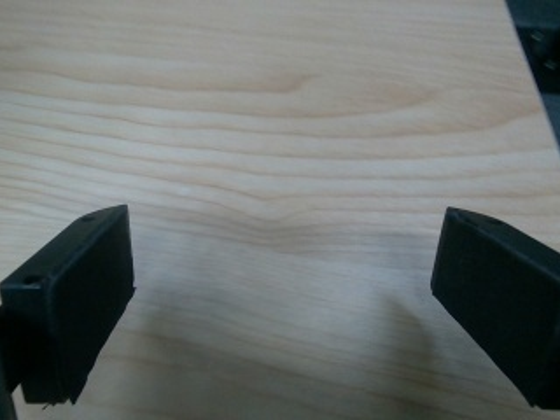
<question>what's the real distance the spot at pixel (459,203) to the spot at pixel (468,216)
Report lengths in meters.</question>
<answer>Looks like 0.045 m.</answer>
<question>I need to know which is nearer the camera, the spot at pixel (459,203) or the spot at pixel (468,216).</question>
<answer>The spot at pixel (468,216), it seems.</answer>
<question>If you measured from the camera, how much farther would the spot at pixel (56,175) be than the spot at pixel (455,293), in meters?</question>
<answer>0.035 m more distance.</answer>
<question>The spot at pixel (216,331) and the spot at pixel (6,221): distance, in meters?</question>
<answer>About 0.079 m apart.</answer>
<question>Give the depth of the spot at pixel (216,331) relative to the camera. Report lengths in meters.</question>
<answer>Approximately 0.103 m.</answer>
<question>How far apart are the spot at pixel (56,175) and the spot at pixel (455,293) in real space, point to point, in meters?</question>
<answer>I'd say 0.128 m.</answer>
